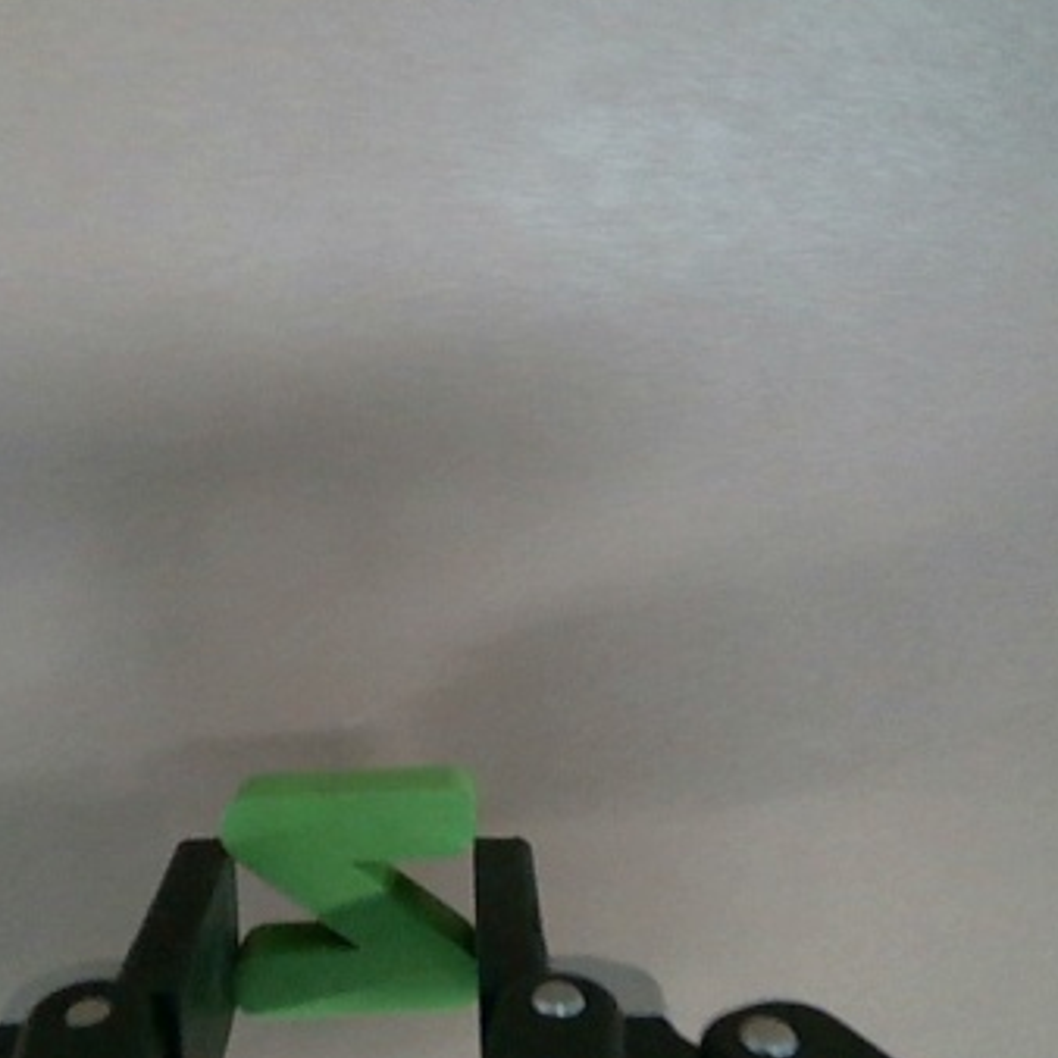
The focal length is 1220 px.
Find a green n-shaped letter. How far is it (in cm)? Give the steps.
Position in the image: (323, 837)
Edges: (347, 774), (357, 1012)
Size in pixels = sqrt((357 - 347)^2 + (1012 - 774)^2) = 238 px
Physical size: about 3.0 cm
Distance = focal length * physical size / size in pixels = 1220 * 3.0 / 238 = 15.4 cm
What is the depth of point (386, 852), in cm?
15.4
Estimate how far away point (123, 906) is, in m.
0.19
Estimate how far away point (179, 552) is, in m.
0.18
